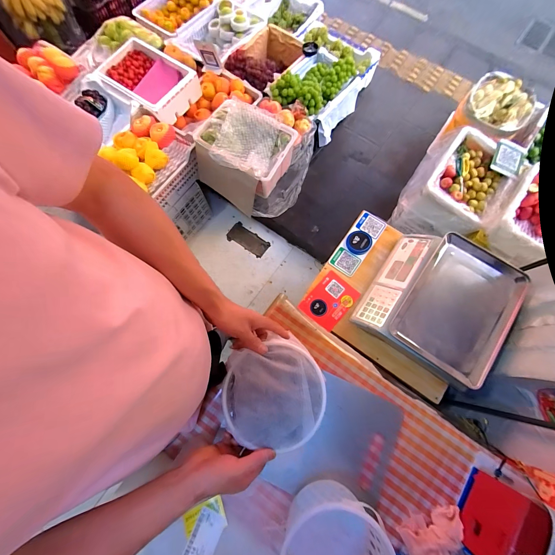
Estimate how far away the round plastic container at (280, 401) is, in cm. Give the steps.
Endpoints: (278, 335), (278, 453)
True span ≈ 19.8 cm
Apparent span = 453 − 335 = 118 px
Focal length ≈ 260 px
Depth = focal length × true span ÷ apparent span = 260 × 19.8 ÷ 118 = 43.6 cm
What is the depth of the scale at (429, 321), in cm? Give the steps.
Endpoints: (381, 267), (505, 342)
True span ≈ 38.9 cm
Apparent span = √((505 − 381)² + (342 − 267)²) = 145 px
Depth = focal length × true span ÷ apparent span = 260 × 38.9 ÷ 145 = 69.8 cm
